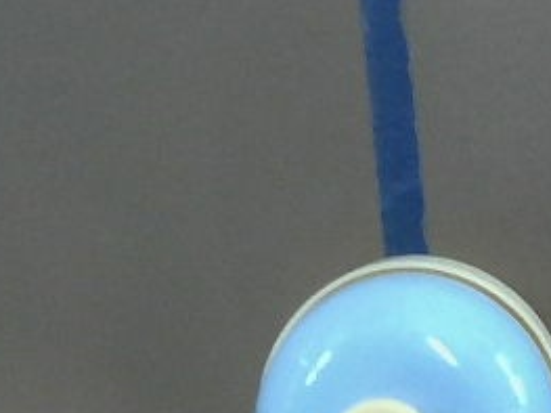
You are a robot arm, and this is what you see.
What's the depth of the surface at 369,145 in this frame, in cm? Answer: Maybe 21 cm.
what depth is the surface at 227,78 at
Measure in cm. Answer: That's 22 cm.
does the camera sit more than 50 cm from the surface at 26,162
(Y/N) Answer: N.
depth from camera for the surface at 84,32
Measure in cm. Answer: Roughly 23 cm from the viewpoint.
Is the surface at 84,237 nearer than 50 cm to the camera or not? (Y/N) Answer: Y.
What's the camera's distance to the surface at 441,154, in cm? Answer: Depth: 21 cm.
